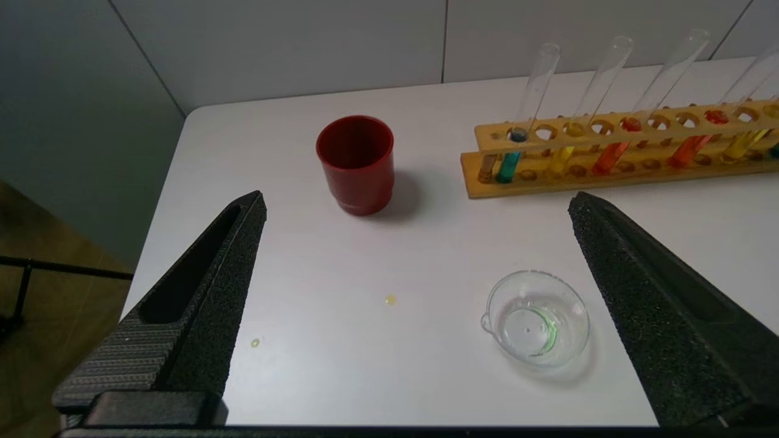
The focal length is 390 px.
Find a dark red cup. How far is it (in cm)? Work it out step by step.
Location: (355, 140)
Opposite edges: (345, 117), (378, 210)
Apparent span = sqrt((378 - 345)**2 + (210 - 117)**2) = 99 px
Actual span ~ 11.0 cm
Distance from the camera = focal length * actual span / apparent span = 390 * 11.0 / 99 = 43.3 cm
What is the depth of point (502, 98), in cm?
55.2
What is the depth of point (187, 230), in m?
0.467
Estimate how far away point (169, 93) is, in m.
0.588
